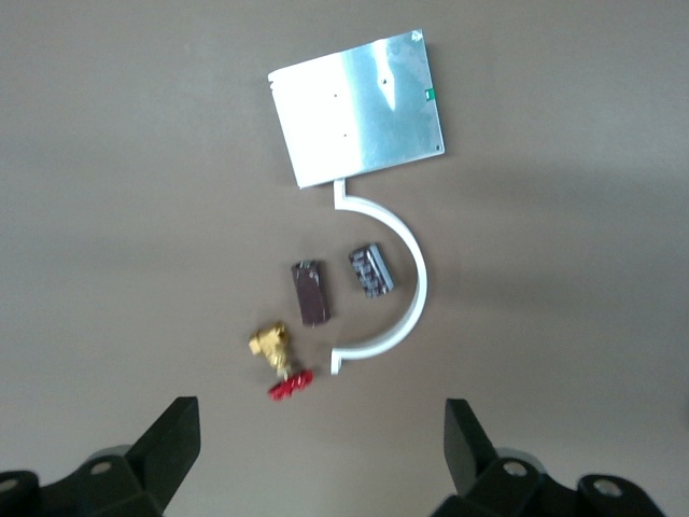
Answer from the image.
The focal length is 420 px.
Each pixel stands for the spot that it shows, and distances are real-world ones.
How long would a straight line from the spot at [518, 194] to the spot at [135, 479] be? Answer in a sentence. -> The estimated distance from the spot at [135, 479] to the spot at [518, 194] is 37.8 centimetres.
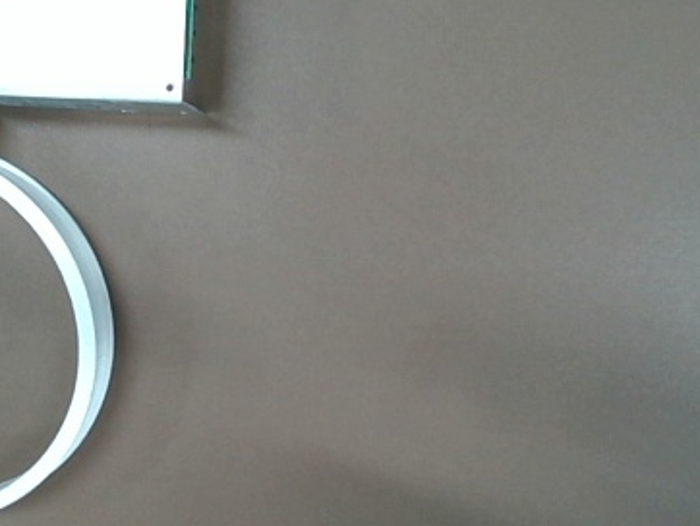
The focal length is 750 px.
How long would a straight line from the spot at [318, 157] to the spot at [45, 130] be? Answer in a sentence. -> The estimated distance from the spot at [45, 130] to the spot at [318, 157] is 11.7 centimetres.
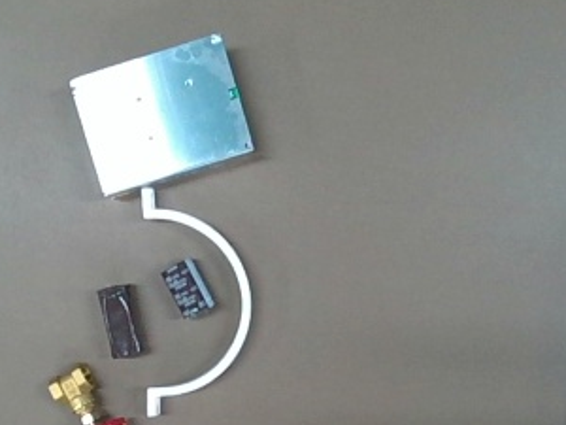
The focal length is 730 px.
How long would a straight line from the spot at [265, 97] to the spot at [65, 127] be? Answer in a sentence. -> The estimated distance from the spot at [65, 127] to the spot at [265, 97] is 17.7 centimetres.
